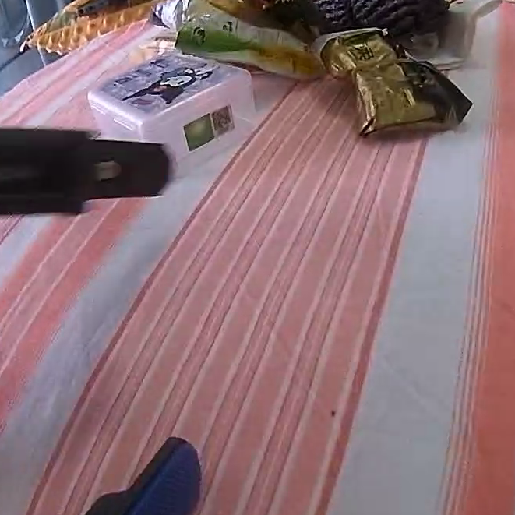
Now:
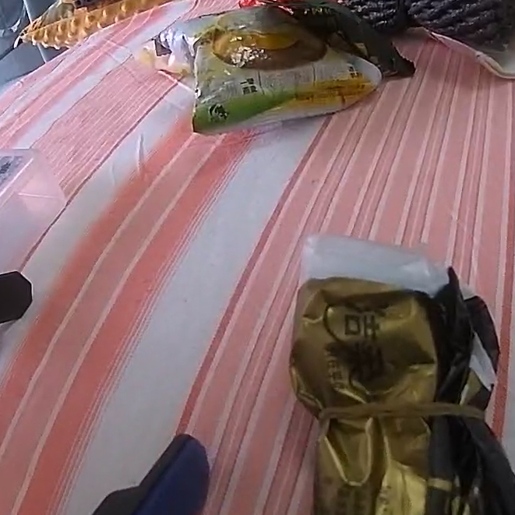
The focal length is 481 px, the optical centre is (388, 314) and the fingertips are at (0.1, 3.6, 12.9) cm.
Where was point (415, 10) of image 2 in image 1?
[356, 10]
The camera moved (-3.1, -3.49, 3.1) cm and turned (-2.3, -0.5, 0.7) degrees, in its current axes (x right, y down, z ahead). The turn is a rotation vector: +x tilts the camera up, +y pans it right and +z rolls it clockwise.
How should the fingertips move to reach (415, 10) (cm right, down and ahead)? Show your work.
Match in image 1: (356, 10)
Lens distortion: too large to triangulate
Estimated depth ~ 22.1 cm
Right of the camera ~ 1.5 cm
Down from the camera ~ -16.4 cm
From the fingertips = (right, down, depth) - fingertips = (1.5, -16.4, 22.1) - (0.1, 3.6, 12.9) = (1.4, -20.0, 9.2) cm
Would the fingertips close on that exact spot? no
